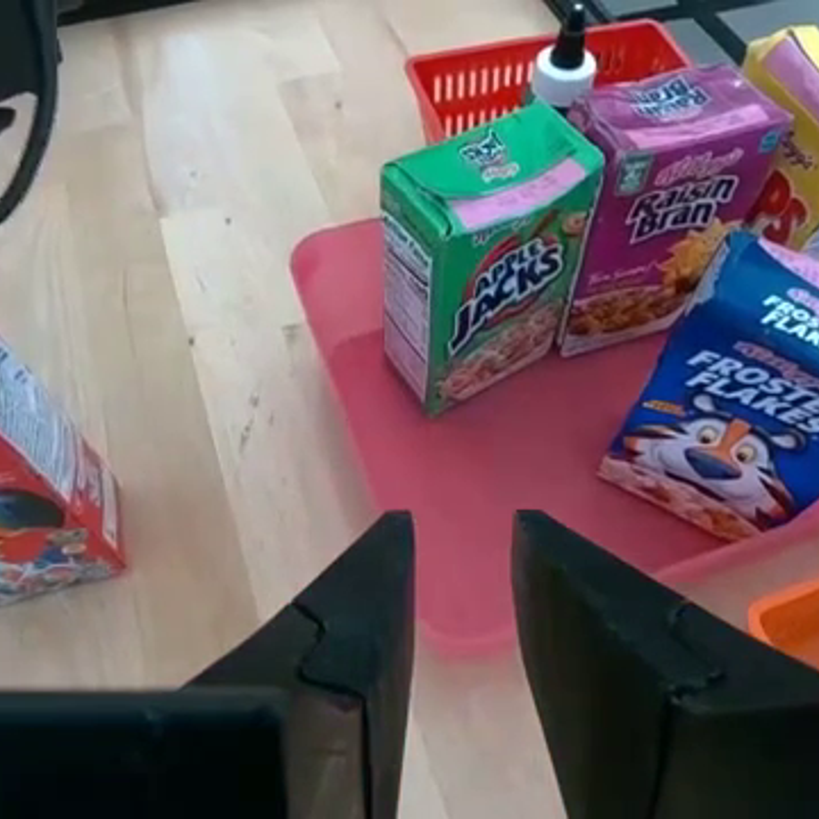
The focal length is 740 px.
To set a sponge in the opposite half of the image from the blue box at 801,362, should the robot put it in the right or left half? left
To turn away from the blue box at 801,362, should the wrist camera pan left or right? left
